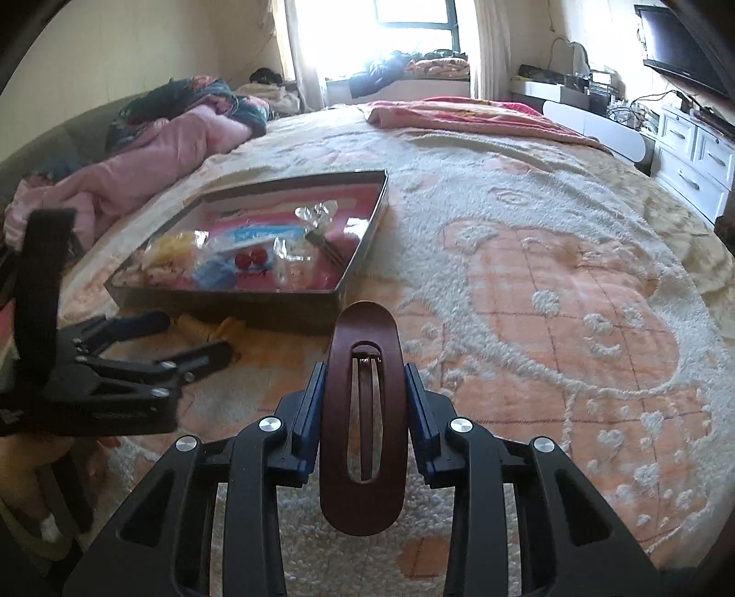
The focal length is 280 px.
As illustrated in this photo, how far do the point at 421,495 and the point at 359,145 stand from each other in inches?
24.20

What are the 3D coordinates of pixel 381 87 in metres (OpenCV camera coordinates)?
(0.160, -2.001, 2.074)

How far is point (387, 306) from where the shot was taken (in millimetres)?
201

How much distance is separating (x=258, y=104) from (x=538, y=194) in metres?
1.316

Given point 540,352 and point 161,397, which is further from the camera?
point 540,352

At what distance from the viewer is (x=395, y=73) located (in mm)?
1973

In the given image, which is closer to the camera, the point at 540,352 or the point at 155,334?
the point at 540,352

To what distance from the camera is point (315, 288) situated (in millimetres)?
218

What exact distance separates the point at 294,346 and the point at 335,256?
0.242ft

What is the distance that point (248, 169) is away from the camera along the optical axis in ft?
1.719

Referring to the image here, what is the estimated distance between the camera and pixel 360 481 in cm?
8.5

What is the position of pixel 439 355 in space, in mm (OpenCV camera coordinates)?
(44, 31, 159)

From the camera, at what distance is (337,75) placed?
2.142m

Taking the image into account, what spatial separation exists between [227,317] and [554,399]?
219 millimetres

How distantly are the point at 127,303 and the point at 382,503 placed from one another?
1.013ft

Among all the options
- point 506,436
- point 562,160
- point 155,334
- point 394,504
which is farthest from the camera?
point 562,160

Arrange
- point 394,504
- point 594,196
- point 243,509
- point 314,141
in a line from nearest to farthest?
1. point 243,509
2. point 394,504
3. point 594,196
4. point 314,141

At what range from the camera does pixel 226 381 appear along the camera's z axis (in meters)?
0.160

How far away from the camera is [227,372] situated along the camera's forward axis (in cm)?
16.7

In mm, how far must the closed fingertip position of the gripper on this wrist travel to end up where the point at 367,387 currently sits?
19

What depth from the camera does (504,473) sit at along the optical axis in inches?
2.35

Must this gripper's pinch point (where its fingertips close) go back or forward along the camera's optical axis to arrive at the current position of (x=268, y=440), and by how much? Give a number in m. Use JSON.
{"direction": "back", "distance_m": 0.061}

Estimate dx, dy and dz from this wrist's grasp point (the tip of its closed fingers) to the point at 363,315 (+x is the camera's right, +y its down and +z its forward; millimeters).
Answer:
(-2, -30, 4)

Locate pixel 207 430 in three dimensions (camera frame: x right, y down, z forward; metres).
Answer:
(-0.090, 0.074, 0.132)

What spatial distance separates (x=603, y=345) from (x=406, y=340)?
0.468ft

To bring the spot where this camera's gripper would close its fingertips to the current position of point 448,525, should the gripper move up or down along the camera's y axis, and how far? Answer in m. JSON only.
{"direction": "down", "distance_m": 0.061}
